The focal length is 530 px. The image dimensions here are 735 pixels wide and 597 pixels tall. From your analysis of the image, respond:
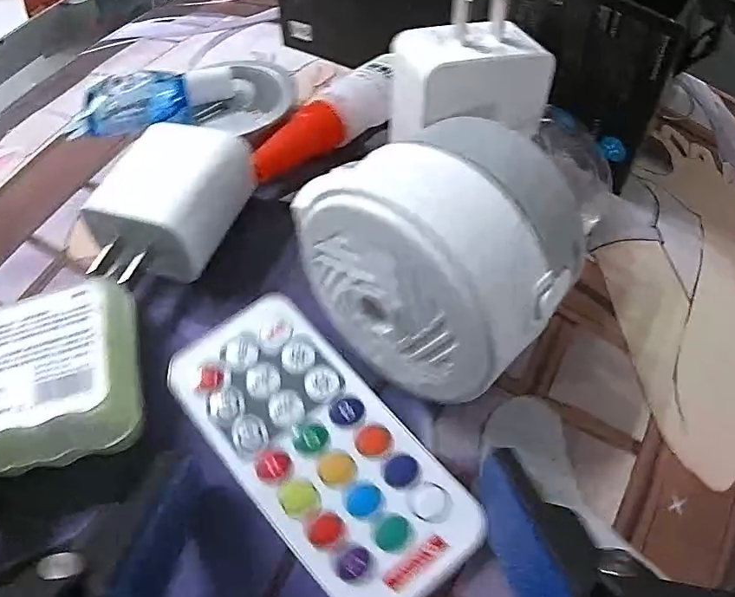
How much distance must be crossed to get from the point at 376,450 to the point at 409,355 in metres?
0.024

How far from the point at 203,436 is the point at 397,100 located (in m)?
0.114

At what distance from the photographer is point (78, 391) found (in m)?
0.113

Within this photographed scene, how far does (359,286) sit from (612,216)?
0.114 m

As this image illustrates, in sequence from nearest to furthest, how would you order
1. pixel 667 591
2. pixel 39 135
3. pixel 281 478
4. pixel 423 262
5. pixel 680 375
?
1. pixel 667 591
2. pixel 423 262
3. pixel 281 478
4. pixel 680 375
5. pixel 39 135

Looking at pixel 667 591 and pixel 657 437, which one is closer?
pixel 667 591

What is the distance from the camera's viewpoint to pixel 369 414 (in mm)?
124

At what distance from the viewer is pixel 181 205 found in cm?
14.1

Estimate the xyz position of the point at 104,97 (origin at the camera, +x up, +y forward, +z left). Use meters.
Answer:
(0.074, 0.164, 0.093)

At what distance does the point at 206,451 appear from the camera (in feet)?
0.417

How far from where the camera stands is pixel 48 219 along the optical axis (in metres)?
0.177

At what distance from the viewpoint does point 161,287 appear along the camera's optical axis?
0.516 ft

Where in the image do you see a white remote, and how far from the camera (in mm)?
(331, 465), 116 mm

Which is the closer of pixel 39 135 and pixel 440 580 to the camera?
pixel 440 580

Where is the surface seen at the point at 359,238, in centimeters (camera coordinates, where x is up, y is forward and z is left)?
(1.2, 10.5, 0.2)

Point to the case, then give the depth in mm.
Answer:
[23, 387], 112 mm

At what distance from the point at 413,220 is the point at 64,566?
0.084 m

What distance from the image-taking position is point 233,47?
0.245 metres

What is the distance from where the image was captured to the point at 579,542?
3.11 inches
